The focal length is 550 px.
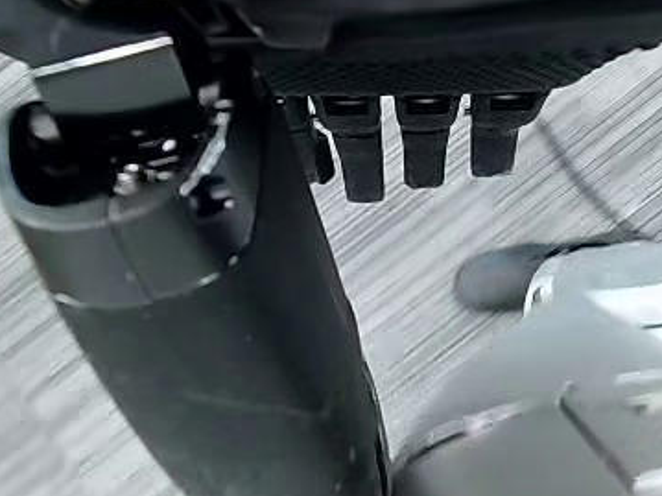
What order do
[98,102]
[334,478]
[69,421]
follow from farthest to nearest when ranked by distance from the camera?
[69,421] → [334,478] → [98,102]

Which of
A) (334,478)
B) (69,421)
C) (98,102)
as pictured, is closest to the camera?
(98,102)

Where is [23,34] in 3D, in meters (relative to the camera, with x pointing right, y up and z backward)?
(-0.028, 0.020, -0.053)

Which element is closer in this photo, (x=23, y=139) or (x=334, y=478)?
(x=23, y=139)

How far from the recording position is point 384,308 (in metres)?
0.594

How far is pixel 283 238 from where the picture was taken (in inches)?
2.53

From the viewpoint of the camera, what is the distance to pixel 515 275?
1.865 feet

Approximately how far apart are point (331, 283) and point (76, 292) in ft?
0.101

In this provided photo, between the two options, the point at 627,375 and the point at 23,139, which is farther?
the point at 627,375

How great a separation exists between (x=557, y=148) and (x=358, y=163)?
1.650 feet

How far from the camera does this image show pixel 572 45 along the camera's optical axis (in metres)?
0.060

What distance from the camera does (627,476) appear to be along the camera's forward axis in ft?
0.208

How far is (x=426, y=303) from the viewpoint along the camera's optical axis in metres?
0.589

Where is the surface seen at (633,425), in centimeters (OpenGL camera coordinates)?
(4.2, -2.5, -7.5)

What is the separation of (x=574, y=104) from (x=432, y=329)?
29.0 centimetres

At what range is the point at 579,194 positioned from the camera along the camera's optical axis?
0.574 m

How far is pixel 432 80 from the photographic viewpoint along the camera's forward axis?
0.076 metres

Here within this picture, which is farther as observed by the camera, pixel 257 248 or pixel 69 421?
pixel 69 421

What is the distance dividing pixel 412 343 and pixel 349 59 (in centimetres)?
54.7

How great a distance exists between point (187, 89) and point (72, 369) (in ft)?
2.110

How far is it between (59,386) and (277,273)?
0.643m

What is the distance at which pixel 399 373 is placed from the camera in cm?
59.1

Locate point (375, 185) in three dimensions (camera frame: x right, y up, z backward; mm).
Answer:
(13, 18, -160)
